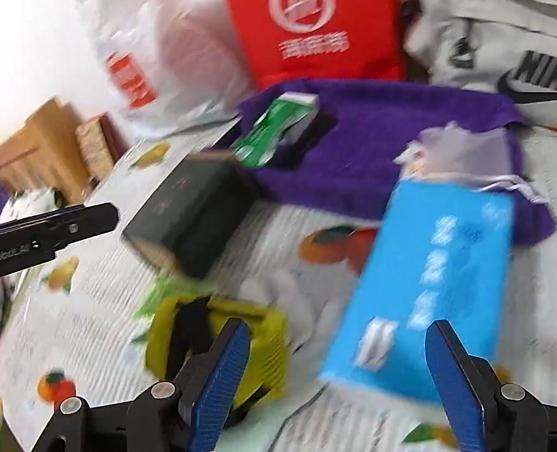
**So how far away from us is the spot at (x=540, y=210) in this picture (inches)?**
8.5 in, roughly.

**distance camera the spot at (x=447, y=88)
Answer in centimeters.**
34.8 cm, roughly.

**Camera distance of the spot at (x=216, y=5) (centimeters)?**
51.2 cm, roughly.

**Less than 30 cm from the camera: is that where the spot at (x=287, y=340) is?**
yes

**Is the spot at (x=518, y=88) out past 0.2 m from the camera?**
yes

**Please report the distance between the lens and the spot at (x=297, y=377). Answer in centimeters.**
21.2 cm, roughly.

